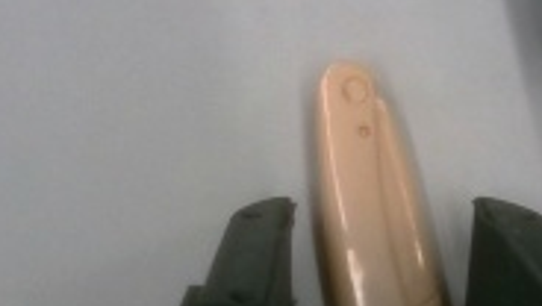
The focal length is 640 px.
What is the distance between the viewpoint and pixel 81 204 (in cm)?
11.6

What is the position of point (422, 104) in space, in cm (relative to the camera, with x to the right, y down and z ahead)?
(2.7, -0.9, 11.4)

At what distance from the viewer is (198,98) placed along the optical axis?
0.118m

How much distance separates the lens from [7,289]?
11.4 cm

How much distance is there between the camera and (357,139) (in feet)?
0.348

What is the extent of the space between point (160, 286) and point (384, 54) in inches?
2.25

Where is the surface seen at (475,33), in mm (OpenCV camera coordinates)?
(37, -22, 115)

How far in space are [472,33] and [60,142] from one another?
0.077 m

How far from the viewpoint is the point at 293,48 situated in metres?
0.118

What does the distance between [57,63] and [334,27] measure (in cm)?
5.1

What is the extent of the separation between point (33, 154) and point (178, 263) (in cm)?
3.3

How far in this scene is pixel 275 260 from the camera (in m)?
0.077

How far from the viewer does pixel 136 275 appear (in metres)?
0.112

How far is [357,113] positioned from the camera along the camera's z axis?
0.107m

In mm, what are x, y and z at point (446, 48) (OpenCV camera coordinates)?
(32, -19, 115)

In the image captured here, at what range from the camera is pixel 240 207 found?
0.371 ft

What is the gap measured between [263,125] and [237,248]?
4.0 cm
